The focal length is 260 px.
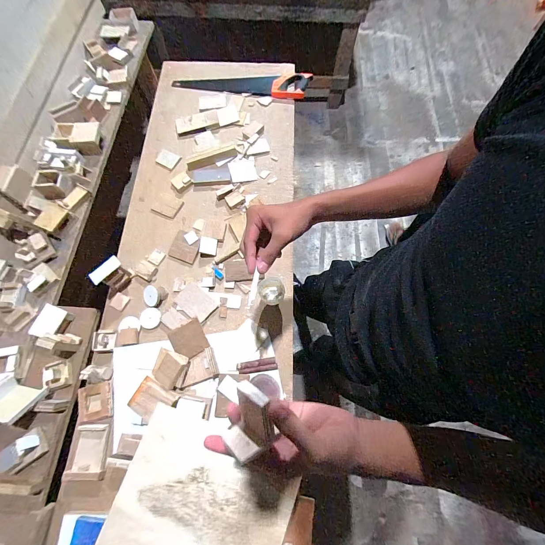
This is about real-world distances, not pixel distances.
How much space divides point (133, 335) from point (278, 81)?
971 millimetres

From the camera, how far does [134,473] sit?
0.54m

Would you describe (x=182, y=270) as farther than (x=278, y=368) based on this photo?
Yes

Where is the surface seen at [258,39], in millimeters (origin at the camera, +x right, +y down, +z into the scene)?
(-85, -1379, 1537)

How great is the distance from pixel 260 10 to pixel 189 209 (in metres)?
1.25

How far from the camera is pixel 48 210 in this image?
0.76 metres

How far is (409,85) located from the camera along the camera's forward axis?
1976mm

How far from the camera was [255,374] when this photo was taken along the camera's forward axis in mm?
648

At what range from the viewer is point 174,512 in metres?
0.52

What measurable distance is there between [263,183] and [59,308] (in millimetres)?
670

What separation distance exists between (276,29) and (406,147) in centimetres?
108.1

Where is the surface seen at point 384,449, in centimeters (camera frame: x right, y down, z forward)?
(12.3, 19.4, 28.5)

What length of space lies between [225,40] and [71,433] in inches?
78.83

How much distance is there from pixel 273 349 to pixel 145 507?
40.4 cm

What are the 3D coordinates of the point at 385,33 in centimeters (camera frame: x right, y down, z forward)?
(91.3, -193.2, 210.6)

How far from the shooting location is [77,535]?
0.52 m

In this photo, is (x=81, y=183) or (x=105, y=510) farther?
(x=81, y=183)

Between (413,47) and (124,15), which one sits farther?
(413,47)

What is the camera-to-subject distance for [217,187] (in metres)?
0.84

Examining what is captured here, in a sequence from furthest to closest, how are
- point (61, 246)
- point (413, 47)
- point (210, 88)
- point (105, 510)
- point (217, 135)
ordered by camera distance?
1. point (413, 47)
2. point (210, 88)
3. point (217, 135)
4. point (61, 246)
5. point (105, 510)

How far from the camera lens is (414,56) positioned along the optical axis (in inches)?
80.00

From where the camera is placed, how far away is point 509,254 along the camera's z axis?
15.08 inches

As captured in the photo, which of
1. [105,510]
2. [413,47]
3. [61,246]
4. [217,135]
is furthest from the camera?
[413,47]
